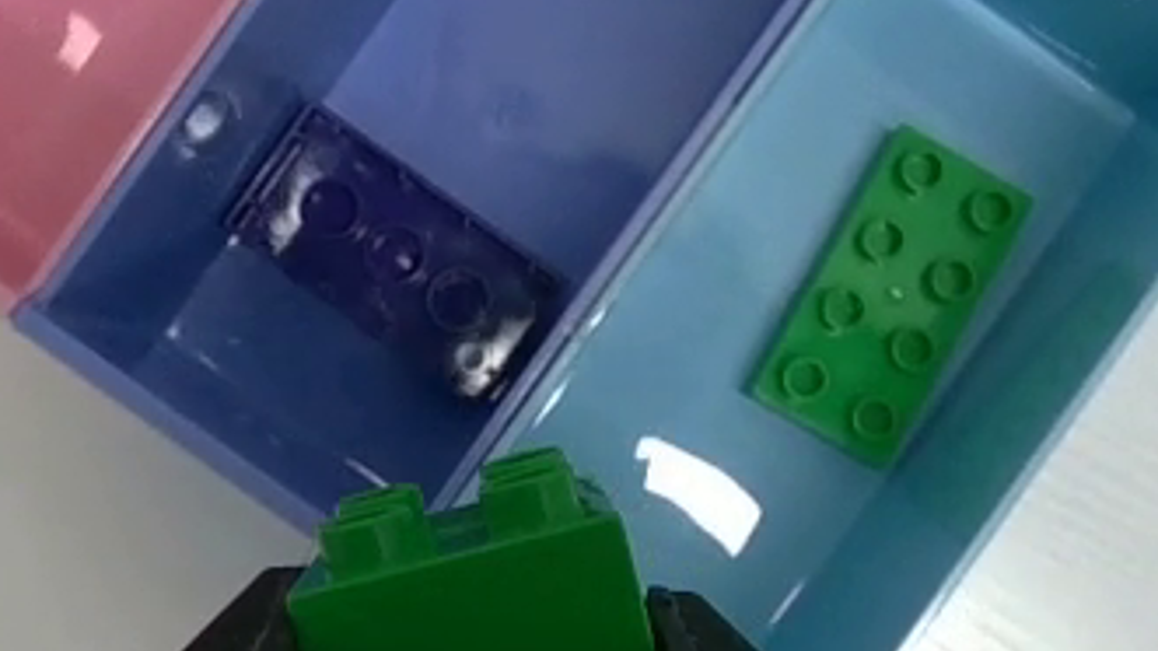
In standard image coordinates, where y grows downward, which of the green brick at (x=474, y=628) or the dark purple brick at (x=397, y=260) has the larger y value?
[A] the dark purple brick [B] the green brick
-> [B] the green brick
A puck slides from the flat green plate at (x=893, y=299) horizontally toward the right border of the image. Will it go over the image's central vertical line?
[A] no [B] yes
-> [A] no
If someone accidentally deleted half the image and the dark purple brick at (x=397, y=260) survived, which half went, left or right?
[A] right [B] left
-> [A] right
